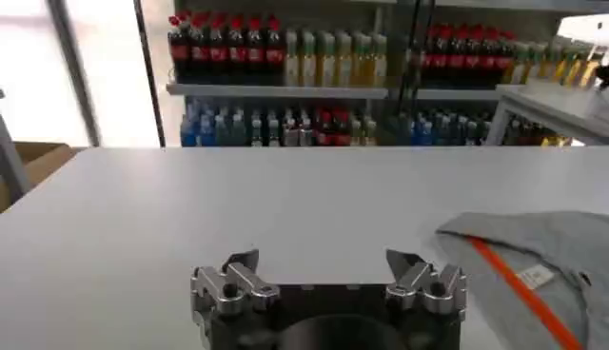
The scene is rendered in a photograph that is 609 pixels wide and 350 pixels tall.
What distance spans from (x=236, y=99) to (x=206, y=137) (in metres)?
0.279

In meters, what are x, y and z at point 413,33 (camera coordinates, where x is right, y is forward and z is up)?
(0.385, 1.114, 0.519)

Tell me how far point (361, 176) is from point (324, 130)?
2.927ft

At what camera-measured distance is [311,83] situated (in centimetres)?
128.0

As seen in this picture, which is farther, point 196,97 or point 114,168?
point 196,97

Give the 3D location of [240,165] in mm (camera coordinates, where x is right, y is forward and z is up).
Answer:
(-106, 510, 22)

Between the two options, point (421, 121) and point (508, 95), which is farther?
point (421, 121)

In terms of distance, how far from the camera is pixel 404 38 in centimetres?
116.3

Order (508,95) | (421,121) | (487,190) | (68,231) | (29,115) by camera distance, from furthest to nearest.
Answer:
(29,115) → (421,121) → (508,95) → (487,190) → (68,231)

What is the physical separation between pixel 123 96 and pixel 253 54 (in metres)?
1.103

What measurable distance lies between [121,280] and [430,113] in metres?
1.488

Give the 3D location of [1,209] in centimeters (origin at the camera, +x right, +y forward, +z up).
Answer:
(-150.4, 154.5, -15.1)

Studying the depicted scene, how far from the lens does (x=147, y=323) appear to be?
257mm

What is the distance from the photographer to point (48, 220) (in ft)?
1.205

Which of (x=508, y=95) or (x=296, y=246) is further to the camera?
(x=508, y=95)

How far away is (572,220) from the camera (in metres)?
0.407

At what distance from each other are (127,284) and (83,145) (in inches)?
83.78

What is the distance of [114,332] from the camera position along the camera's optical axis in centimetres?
24.9

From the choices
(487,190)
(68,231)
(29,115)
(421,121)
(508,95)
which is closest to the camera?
(68,231)

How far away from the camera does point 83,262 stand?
31.2cm

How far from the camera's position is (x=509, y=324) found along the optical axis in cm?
27.0

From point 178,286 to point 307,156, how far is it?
318mm

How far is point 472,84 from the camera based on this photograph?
4.508ft
